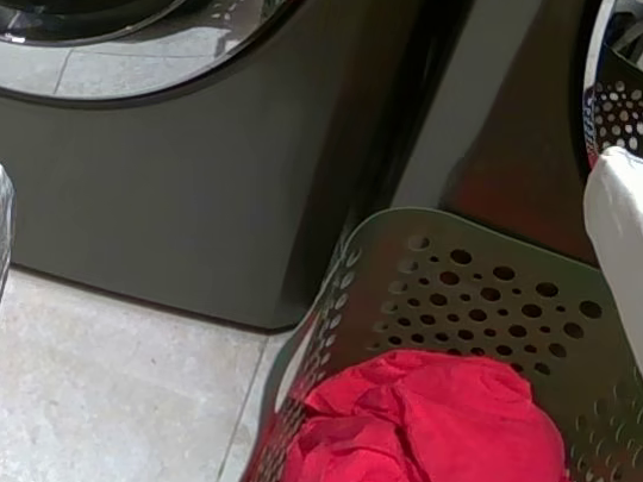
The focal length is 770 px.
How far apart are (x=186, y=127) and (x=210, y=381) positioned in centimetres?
30.9

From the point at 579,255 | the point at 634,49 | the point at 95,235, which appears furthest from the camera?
the point at 95,235

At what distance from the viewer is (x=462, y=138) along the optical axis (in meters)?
0.637

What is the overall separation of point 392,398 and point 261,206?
21.6 centimetres

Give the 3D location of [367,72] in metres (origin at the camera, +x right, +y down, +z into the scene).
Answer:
(0.036, -0.139, 0.634)

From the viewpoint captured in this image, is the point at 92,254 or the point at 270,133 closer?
the point at 270,133

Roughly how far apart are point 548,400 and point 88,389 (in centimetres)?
46.3

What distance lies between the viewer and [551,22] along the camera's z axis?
54.1 cm

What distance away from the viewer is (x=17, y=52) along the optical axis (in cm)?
64.5

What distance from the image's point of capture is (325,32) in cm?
60.0

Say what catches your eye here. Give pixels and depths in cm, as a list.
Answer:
- basket (498,289): 70.8 cm

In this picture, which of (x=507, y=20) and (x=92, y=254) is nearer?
(x=507, y=20)

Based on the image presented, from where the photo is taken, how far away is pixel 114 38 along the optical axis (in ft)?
2.049

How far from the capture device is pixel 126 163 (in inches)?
28.72

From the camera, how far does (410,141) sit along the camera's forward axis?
26.66 inches

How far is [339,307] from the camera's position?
2.366 ft

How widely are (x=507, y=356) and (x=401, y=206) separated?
0.176m

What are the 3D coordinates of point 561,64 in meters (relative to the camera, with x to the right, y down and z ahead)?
(0.167, -0.125, 0.559)
